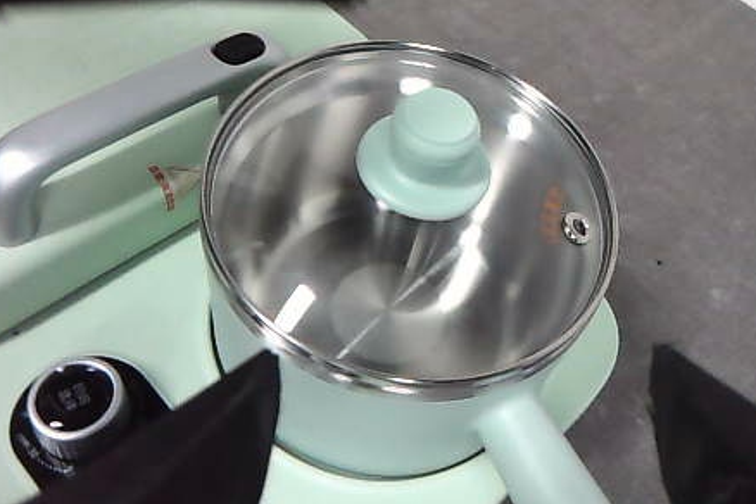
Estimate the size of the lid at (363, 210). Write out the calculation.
Actual span: about 15.4 cm
Edge pixels: (205, 182), (612, 255)
Span in the image = sqrt((612 - 205)^2 + (255 - 182)^2) = 413 px
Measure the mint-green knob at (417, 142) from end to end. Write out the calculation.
Actual span: about 4.3 cm
Edge pixels: (407, 97), (436, 220)
Span in the image = sqrt((436 - 407)^2 + (220 - 97)^2) = 126 px
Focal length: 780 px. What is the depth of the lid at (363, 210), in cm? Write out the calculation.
Distance = focal length * actual span / span in the image = 780 * 15.4 / 413 = 29.1 cm
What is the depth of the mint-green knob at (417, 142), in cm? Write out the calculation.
Distance = focal length * actual span / span in the image = 780 * 4.3 / 126 = 26.6 cm
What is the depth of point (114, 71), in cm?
37.2
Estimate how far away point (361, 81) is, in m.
0.34
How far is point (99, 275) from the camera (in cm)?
33.6
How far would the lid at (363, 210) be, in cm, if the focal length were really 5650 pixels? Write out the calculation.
Distance = focal length * actual span / span in the image = 5650 * 15.4 / 413 = 210.7 cm
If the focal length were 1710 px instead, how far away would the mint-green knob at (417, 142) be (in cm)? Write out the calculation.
Distance = focal length * actual span / span in the image = 1710 * 4.3 / 126 = 58.4 cm
